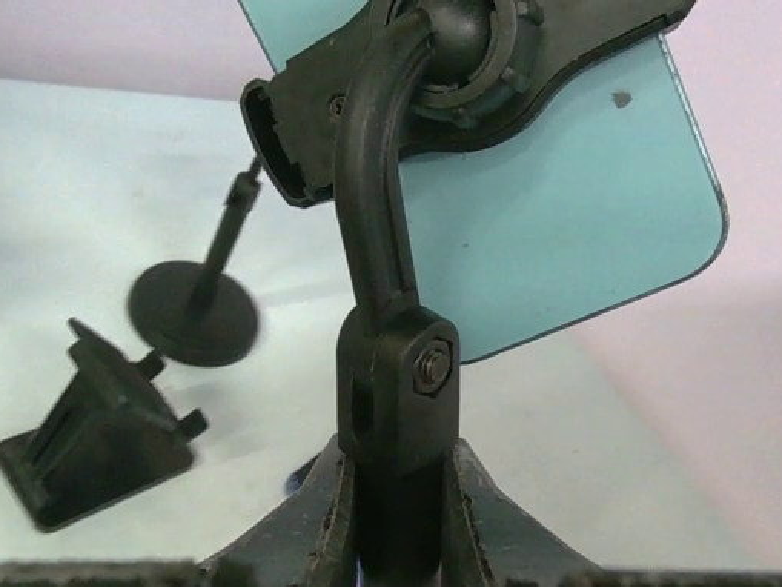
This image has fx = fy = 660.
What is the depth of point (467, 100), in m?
0.11
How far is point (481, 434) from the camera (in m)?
0.66
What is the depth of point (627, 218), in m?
0.13
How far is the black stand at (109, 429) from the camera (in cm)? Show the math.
Physical size ≈ 12.8 cm
Endpoints: (50, 531), (153, 354)
Size in the image = √((153 − 50)² + (531 − 354)²) = 205 px
Depth = focal length × physical size / size in the image = 660 × 12.8 / 205 = 41.2 cm
